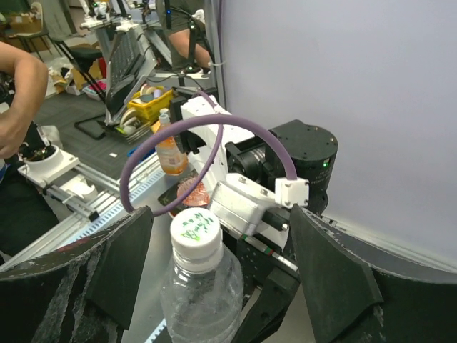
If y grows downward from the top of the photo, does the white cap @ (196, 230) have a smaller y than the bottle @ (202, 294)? Yes.
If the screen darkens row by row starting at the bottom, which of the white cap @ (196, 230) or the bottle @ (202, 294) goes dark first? The bottle.
